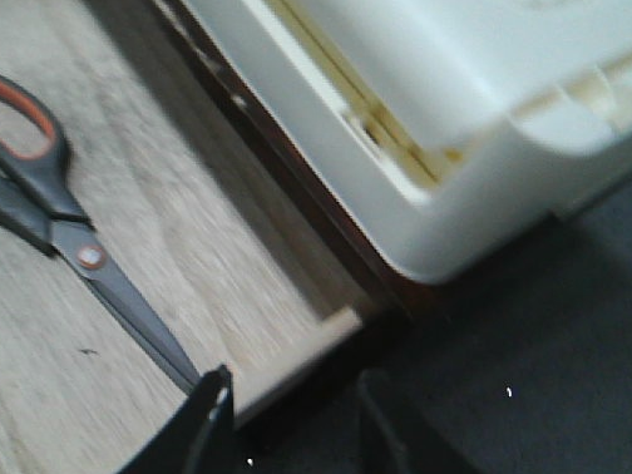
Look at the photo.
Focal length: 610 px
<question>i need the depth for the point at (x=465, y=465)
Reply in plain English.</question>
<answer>The point at (x=465, y=465) sits about 3.2 in away.</answer>
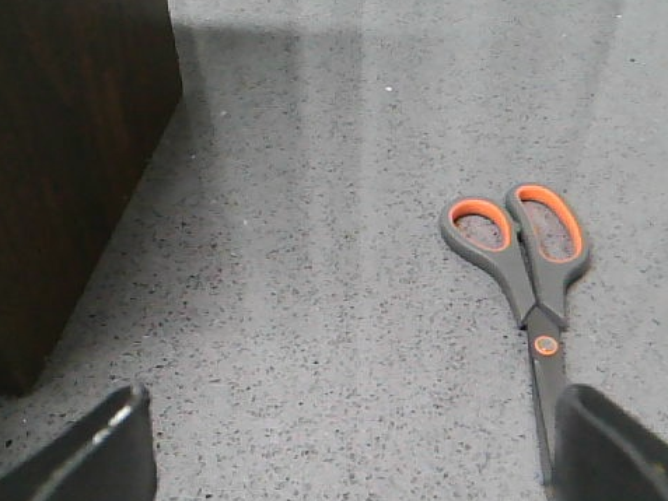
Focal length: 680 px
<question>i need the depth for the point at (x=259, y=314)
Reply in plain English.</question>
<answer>The point at (x=259, y=314) sits about 13.6 in away.</answer>
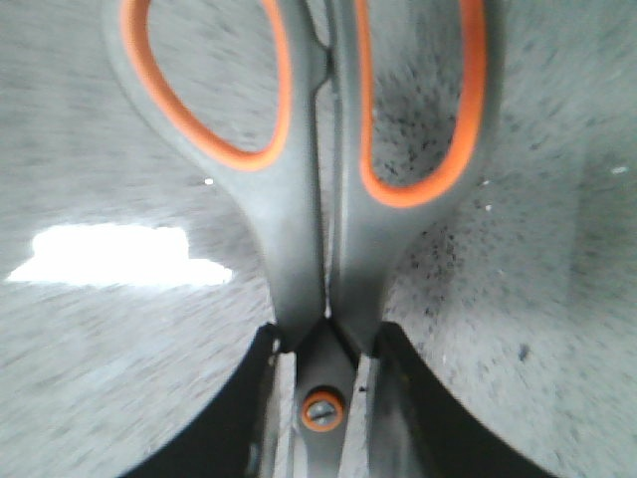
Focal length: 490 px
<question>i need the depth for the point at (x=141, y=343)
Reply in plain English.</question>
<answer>The point at (x=141, y=343) sits about 7.9 in away.</answer>
